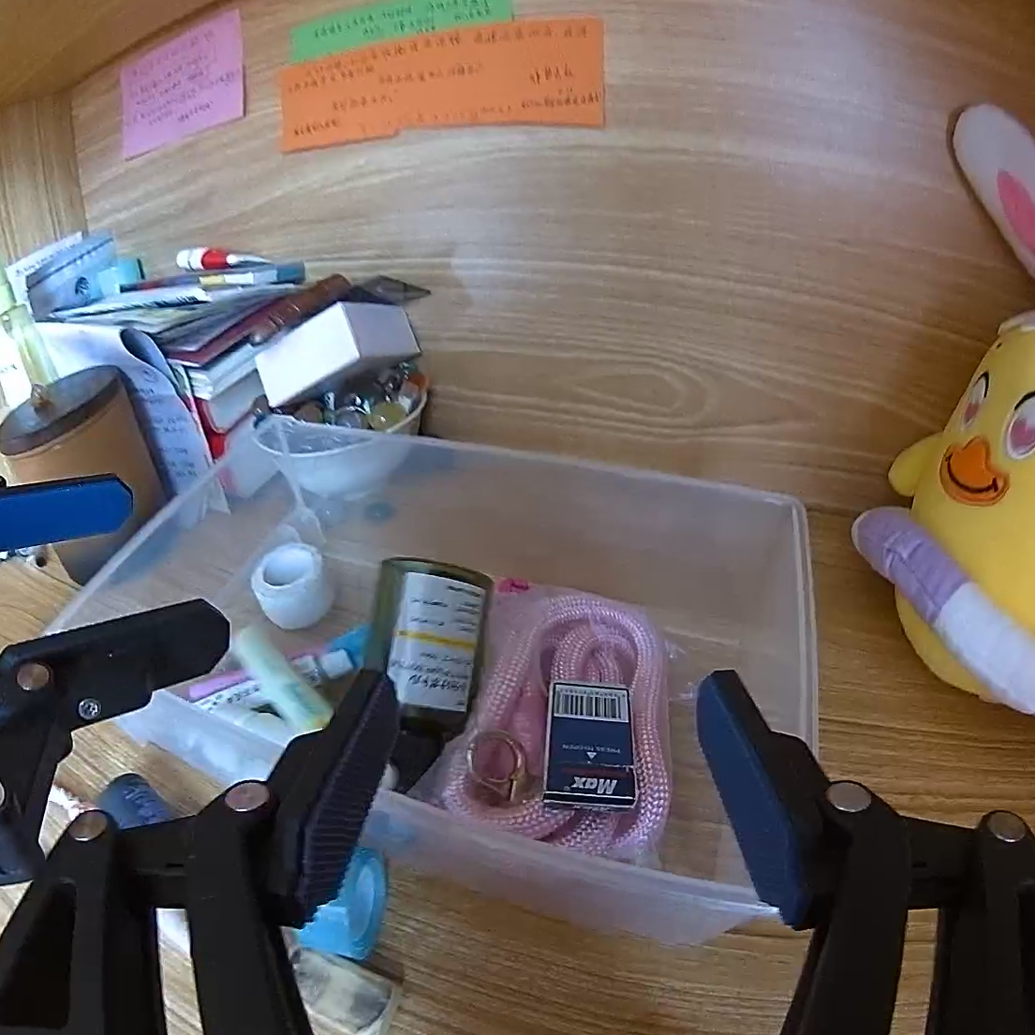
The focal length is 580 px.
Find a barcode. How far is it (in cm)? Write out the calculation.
Location: (572, 702)
Edge pixels: (553, 701), (626, 706)
Apparent size = √((626 − 553)² + (706 − 701)²) = 73 px
Actual size ≈ 2.4 cm
Depth = focal length × actual size ÷ apparent size = 580 × 2.4 ÷ 73 = 19.1 cm
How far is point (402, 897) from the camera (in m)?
0.169
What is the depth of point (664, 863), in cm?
17.8
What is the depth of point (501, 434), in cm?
37.2
